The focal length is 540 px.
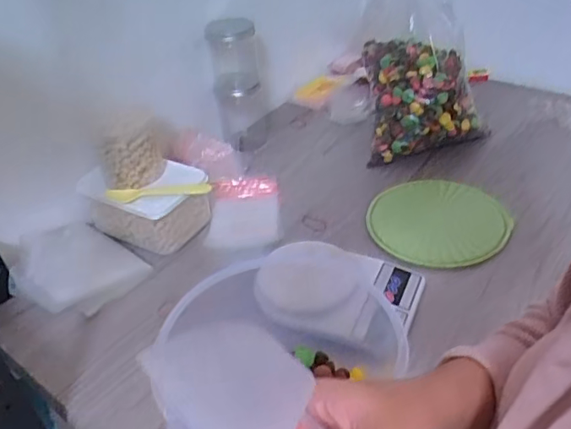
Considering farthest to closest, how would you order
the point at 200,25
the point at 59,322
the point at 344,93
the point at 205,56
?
1. the point at 344,93
2. the point at 205,56
3. the point at 200,25
4. the point at 59,322

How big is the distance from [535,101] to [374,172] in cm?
40.5

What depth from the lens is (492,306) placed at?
70.3 cm

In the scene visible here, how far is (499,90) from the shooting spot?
1173 mm

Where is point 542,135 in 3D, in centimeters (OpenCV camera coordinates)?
(50.8, -15.6, 106.5)

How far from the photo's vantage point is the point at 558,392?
0.258 meters

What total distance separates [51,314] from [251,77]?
2.122 ft

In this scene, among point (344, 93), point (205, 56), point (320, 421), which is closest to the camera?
point (320, 421)

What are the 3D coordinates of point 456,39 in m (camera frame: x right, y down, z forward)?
(0.305, -0.313, 0.963)

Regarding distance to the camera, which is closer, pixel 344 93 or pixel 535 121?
pixel 535 121

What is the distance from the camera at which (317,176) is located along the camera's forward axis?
3.287ft

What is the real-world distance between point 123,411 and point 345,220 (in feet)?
1.468

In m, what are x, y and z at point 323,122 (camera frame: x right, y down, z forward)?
(0.081, -0.193, 1.137)

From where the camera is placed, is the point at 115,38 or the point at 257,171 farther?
the point at 257,171

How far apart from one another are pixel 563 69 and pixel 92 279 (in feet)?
2.923

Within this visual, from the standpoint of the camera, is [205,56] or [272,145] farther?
[272,145]

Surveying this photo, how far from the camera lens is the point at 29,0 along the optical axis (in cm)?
60.4

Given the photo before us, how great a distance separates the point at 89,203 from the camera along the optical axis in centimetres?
86.0

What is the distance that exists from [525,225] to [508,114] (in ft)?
1.227

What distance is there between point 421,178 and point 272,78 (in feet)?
1.494

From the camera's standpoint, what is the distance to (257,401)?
9.74 inches

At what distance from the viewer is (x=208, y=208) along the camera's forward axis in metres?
0.873

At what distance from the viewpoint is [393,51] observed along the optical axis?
3.192ft
